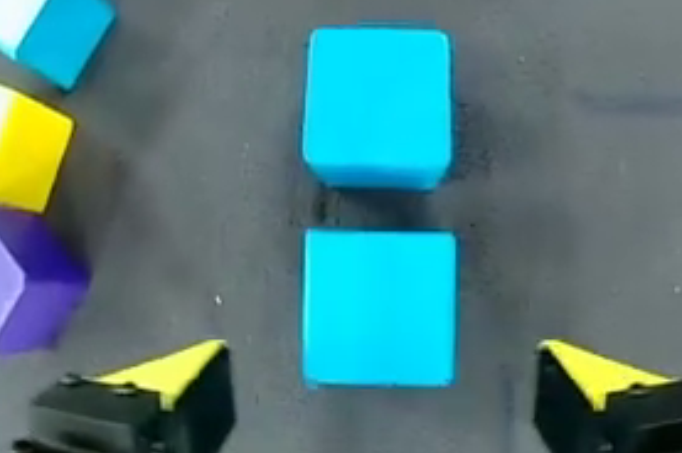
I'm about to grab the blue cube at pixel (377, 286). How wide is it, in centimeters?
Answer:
3
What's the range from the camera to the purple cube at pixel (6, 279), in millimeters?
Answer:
97
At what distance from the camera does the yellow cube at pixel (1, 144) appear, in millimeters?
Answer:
107
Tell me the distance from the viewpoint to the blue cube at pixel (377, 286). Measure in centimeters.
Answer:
10
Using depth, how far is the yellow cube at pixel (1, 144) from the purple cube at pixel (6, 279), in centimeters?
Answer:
4
